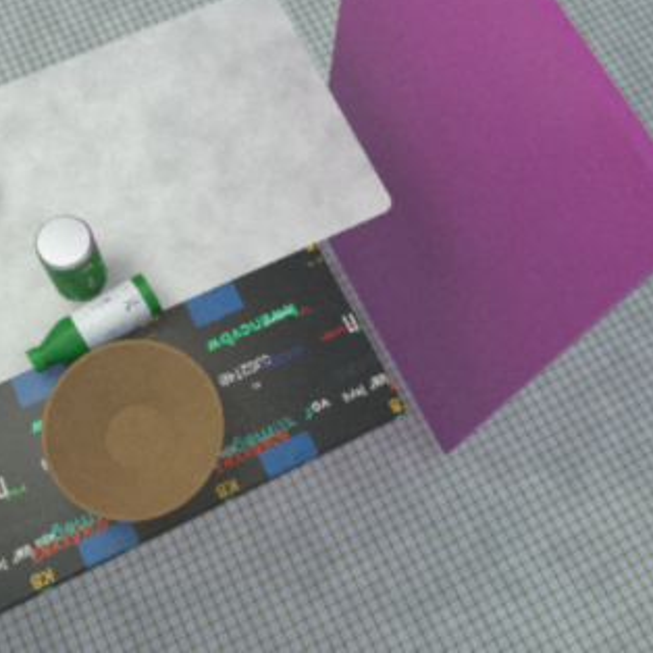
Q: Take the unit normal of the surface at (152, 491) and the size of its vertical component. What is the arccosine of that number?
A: 40°
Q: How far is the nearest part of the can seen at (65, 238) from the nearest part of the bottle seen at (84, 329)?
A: 1.2 centimetres
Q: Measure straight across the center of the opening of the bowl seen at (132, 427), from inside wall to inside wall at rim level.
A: 19.3 centimetres
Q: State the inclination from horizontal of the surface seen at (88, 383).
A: 41°
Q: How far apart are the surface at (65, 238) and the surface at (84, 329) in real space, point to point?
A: 11.1 centimetres
